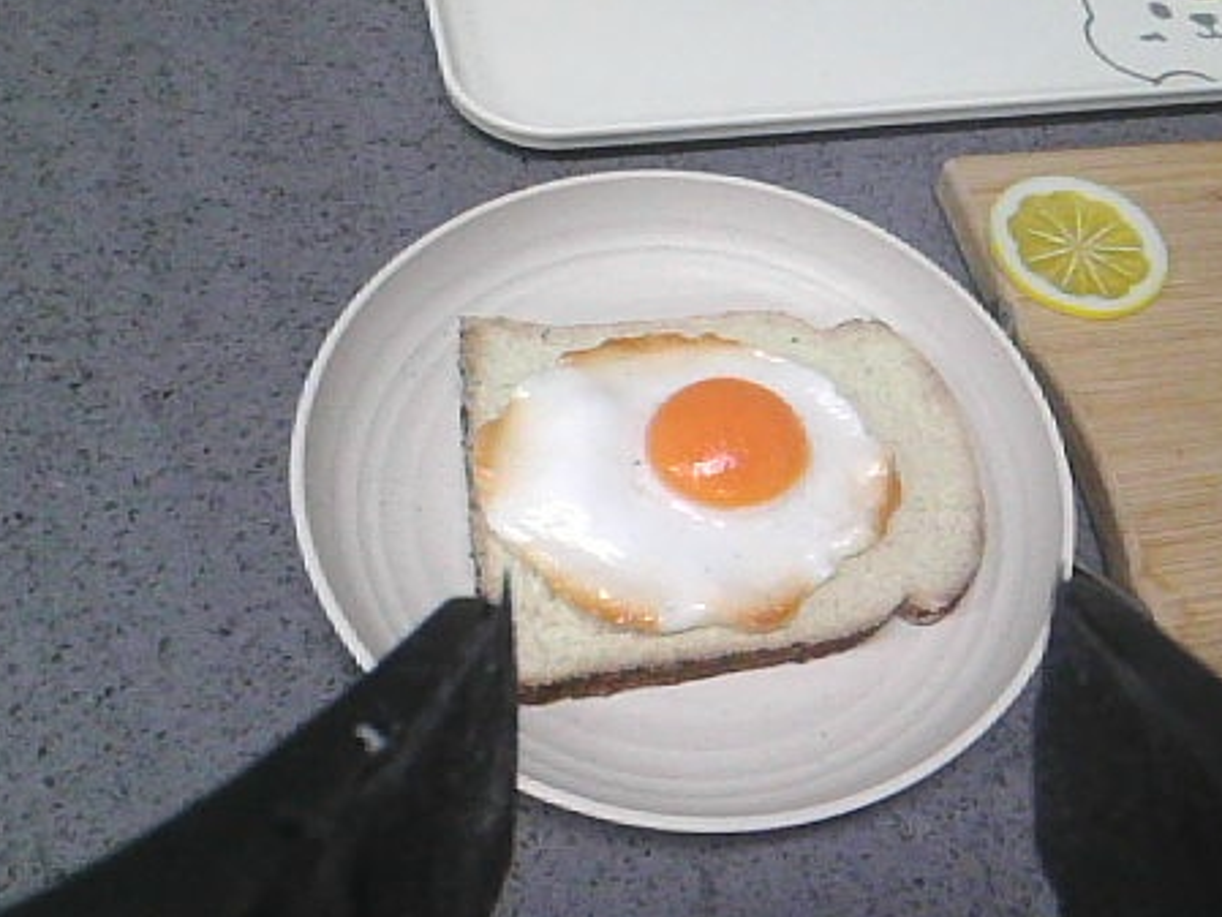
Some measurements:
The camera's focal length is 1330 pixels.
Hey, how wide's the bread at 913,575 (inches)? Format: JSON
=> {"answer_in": 5.2}
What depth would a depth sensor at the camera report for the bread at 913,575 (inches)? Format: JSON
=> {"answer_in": 13.4}
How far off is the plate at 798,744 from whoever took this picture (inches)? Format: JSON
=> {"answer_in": 12.6}
